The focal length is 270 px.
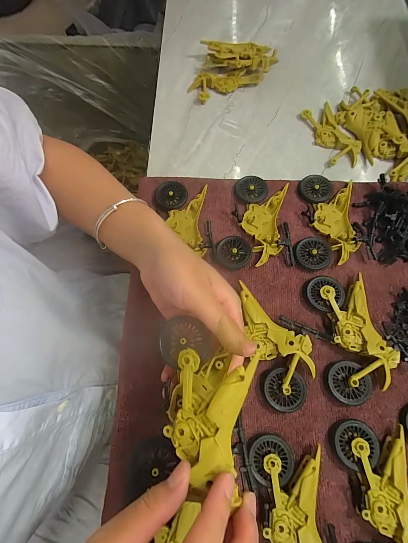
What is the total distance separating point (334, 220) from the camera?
0.301m

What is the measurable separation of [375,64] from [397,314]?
37.3 centimetres

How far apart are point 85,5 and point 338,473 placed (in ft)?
5.254

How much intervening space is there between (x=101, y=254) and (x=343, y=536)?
528 millimetres

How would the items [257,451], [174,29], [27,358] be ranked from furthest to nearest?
[174,29] → [257,451] → [27,358]

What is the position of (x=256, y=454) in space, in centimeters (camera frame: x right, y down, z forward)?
(4.4, 15.4, 23.0)

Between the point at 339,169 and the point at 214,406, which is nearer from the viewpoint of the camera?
the point at 214,406

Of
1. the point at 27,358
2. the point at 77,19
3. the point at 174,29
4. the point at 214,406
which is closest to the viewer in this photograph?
the point at 214,406

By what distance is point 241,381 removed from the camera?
0.155 meters

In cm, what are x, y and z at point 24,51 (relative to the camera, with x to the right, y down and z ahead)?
(-38.1, -46.8, 57.8)

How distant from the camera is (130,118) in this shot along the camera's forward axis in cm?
70.9

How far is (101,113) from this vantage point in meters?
0.701

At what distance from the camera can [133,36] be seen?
1.824 ft

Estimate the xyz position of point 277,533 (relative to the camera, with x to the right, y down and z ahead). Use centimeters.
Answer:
(5.5, 19.7, 20.5)

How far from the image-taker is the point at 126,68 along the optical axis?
60.4 cm

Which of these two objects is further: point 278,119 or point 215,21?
point 215,21

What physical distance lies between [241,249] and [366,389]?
17.2 cm

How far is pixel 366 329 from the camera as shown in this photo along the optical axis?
0.254m

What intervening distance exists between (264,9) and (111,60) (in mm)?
340

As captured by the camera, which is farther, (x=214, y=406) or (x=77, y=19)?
(x=77, y=19)

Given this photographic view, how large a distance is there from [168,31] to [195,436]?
1.765 ft

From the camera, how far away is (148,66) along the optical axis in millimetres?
596

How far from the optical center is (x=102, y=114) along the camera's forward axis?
70.5 cm
